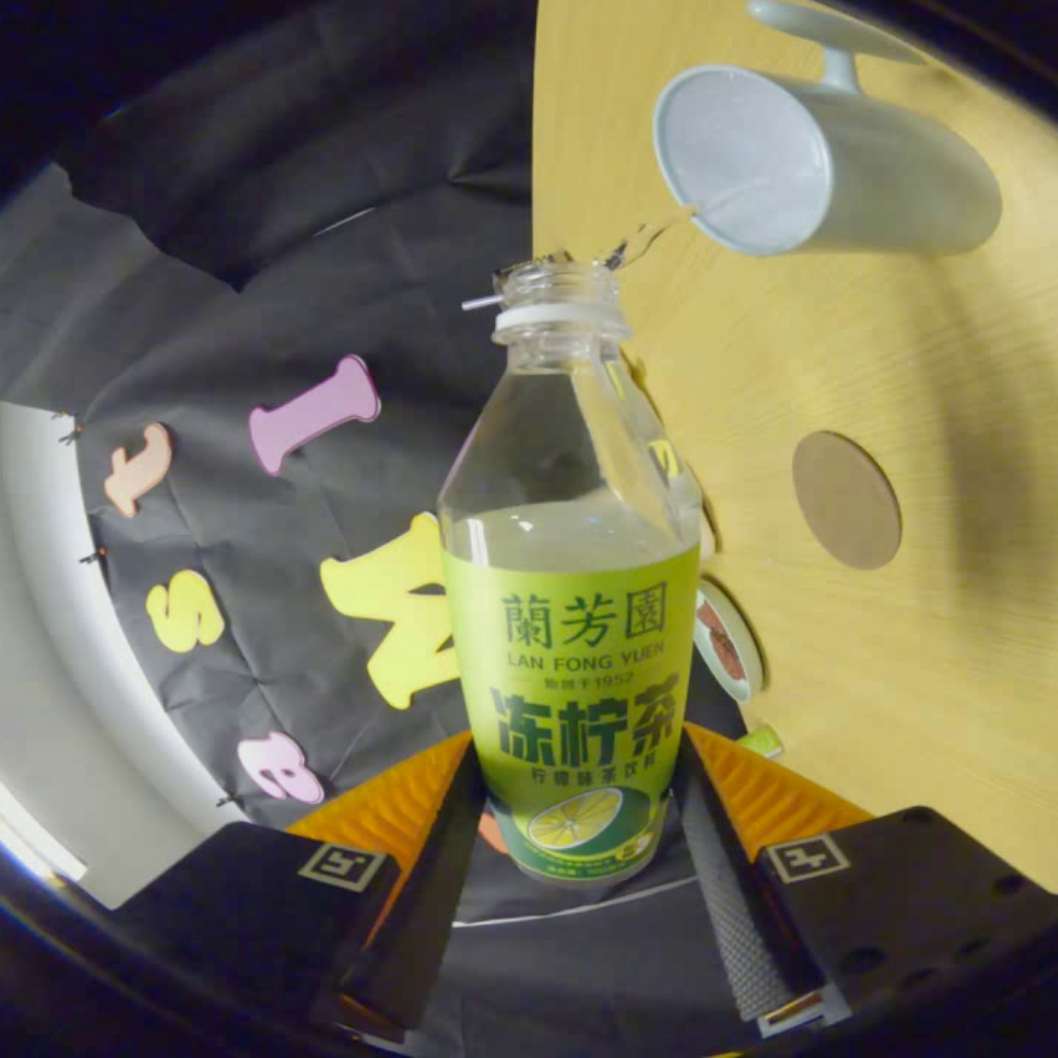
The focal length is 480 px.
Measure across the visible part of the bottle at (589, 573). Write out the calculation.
True span ≈ 5.5 cm
Endpoints: (445, 564), (697, 580)
Span in pixels = sqrt((697 - 445)^2 + (580 - 564)^2) = 253 px
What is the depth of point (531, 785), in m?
0.11
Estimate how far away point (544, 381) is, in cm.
9.6
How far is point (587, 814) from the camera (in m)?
0.11
